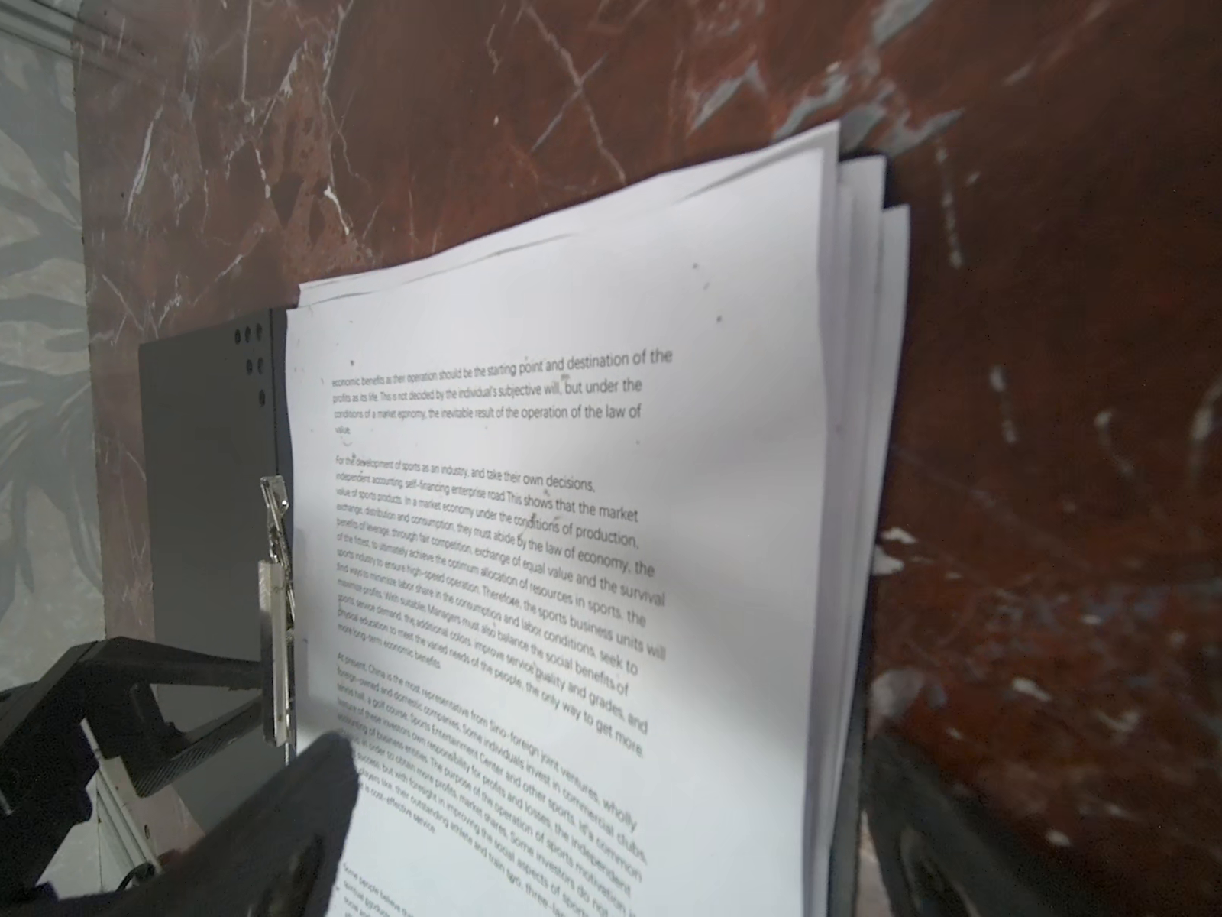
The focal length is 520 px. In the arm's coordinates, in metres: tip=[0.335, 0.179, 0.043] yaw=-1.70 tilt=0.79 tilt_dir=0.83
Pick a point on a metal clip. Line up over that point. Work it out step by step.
Metal clip: at (278, 590)
Going straight down, the gripper lands at: (679, 695)
Offset right in the picture ≈ -0.193 m
Offset up in the picture ≈ -0.008 m, ignoring height (the point only appears above the landing spot because of the viewpoint)
Picture right, in the arm's axes = (cos(yaw), sin(yaw)) = (cos(-1.70), sin(-1.70)) = (-0.129, -0.992)
Picture up, in the arm's axes = (-sin(yaw), cos(yaw)) = (0.992, -0.129)
Move = offset right × picture right + offset up × picture up = -0.193 × (-0.129, -0.992) + (-0.008) × (0.992, -0.129) = (0.017, 0.192) m
Goal = tip + move = (0.335, 0.179) + (0.017, 0.192) = (0.352, 0.371) m
Length of the move = √(0.017² + 0.192²) = 0.193 m
Lined up to begin with (within 0.02 m)? 0.193 ≥ 0.02, so no
